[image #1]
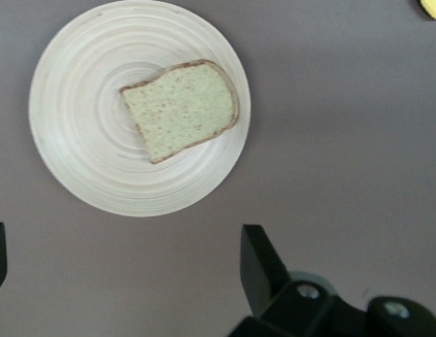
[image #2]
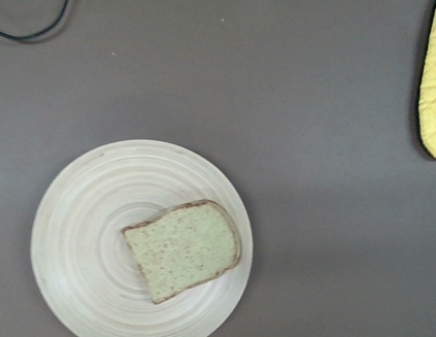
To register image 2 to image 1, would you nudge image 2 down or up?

Up.

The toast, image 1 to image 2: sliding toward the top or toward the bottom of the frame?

Toward the bottom.

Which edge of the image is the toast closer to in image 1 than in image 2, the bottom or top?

Top.

